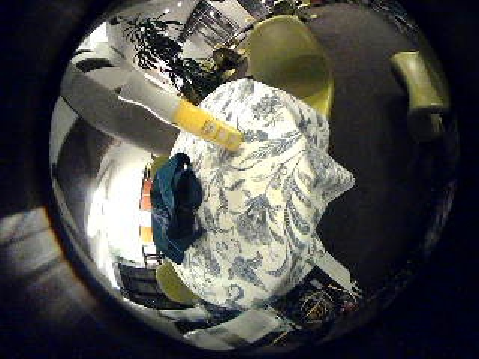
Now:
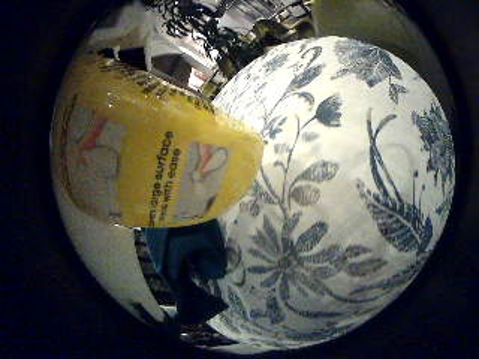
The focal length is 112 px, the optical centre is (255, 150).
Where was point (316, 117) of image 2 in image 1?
[226, 119]
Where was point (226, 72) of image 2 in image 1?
[191, 98]
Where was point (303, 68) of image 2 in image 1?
[226, 100]
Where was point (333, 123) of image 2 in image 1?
[229, 119]
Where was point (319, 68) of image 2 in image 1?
[230, 99]
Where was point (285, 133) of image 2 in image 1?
hidden
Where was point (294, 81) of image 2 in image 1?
[222, 107]
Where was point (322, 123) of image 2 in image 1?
[227, 120]
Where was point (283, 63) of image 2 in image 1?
[220, 97]
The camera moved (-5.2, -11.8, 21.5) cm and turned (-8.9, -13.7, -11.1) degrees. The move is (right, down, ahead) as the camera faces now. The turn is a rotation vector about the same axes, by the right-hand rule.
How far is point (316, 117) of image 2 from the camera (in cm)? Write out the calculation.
In image 1: (226, 119)
Lens distortion: too large to triangulate
Estimated depth ≈ 10.7 cm
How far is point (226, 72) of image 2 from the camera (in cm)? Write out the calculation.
In image 1: (191, 98)
Lens distortion: too large to triangulate
Estimated depth ≈ 158.1 cm
